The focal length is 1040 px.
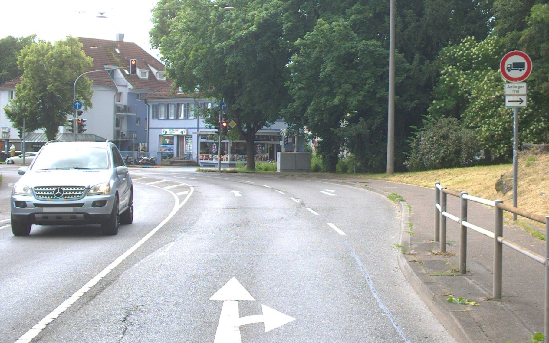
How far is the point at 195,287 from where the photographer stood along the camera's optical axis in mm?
11619

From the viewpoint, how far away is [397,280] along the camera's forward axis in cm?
1247

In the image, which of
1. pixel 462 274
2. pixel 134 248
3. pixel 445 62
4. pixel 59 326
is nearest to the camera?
pixel 59 326

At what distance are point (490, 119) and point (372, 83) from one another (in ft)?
19.9

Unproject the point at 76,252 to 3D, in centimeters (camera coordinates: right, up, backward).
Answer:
(-304, -123, -1585)

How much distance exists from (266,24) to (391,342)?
1814 inches

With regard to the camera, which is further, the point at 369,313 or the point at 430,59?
the point at 430,59

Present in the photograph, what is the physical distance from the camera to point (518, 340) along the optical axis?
8.04 m

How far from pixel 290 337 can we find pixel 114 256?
22.9ft

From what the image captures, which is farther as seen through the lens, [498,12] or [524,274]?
[498,12]

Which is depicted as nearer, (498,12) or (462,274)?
(462,274)

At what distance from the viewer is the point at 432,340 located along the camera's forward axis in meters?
8.55

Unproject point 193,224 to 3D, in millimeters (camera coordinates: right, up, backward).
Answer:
(-1688, -1114, -21712)

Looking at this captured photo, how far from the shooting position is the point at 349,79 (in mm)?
51187

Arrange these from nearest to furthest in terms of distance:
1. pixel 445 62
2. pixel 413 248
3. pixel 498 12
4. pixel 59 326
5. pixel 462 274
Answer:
pixel 59 326 < pixel 462 274 < pixel 413 248 < pixel 445 62 < pixel 498 12

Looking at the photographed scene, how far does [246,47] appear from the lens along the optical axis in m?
58.7

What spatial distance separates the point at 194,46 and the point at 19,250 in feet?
142

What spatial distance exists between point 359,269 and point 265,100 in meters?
47.3

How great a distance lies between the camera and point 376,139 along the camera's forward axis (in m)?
51.9

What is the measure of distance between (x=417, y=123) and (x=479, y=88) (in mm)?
7926

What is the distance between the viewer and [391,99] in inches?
2025

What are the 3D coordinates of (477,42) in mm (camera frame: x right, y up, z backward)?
(10159, 6422, -51885)

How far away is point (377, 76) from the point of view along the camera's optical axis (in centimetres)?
5077
